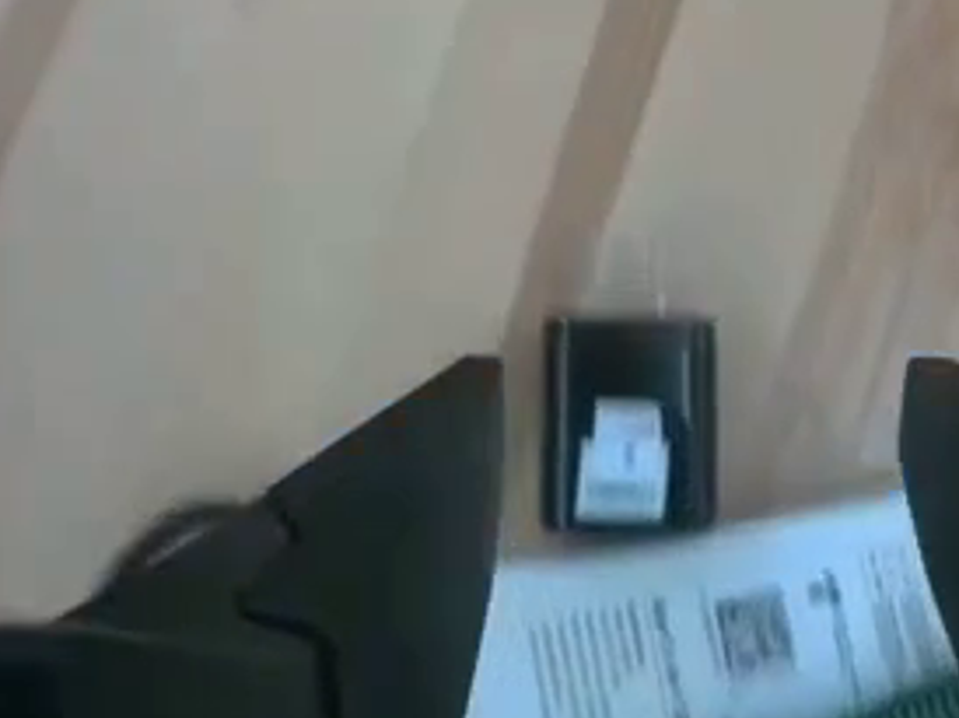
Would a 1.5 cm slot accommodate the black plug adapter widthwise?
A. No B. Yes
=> A.
